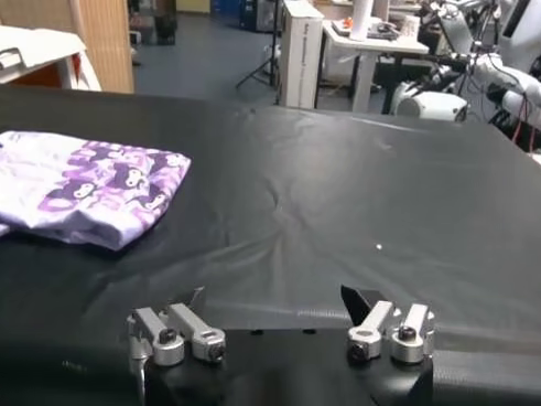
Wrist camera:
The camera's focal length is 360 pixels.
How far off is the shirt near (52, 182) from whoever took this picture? Its depth is about 407 millimeters.
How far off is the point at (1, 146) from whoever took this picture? Its depth is about 462 millimeters.
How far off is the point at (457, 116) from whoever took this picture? Its depth is about 2733 millimeters.
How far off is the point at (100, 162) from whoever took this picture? Its depth is about 447 millimeters.
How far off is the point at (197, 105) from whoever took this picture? Its depth is about 709 millimeters.
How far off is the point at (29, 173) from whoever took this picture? Its depth is about 411 millimeters.
